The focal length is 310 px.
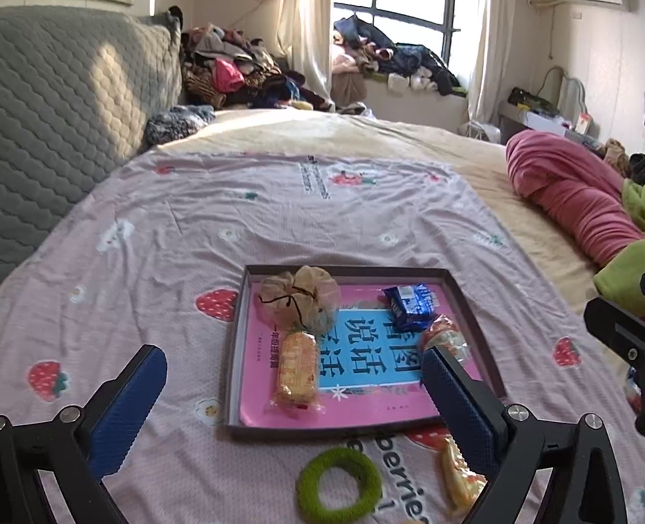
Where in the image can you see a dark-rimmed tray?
(236, 355)

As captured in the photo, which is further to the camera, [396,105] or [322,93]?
[396,105]

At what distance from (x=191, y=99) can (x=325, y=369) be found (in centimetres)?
158.0

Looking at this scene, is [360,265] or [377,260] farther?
[377,260]

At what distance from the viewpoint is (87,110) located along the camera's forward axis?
0.60m

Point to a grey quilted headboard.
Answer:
[3,116]

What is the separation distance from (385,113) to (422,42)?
121.1cm

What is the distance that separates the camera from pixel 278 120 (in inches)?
48.95

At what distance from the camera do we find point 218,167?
2.330 feet

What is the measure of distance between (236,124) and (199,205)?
77.3 cm

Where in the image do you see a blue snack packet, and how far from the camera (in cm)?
(411, 303), 39.0 cm

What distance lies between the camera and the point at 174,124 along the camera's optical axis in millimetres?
972

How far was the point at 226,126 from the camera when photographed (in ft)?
3.68

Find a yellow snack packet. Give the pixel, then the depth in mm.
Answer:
(460, 475), 211 mm

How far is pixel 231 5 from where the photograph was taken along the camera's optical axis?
171.9 centimetres

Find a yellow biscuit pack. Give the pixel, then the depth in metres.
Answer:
[298, 367], 0.298 metres

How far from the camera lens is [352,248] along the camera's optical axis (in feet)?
1.65

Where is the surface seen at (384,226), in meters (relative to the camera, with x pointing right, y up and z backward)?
(0.116, 0.064, -0.560)

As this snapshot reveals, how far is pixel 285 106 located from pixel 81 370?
170.2 centimetres

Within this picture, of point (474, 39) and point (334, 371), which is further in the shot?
point (474, 39)

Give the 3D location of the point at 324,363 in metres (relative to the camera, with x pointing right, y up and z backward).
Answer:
(0.004, -0.115, -0.336)

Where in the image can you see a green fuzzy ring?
(338,484)

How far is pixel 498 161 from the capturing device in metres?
1.16
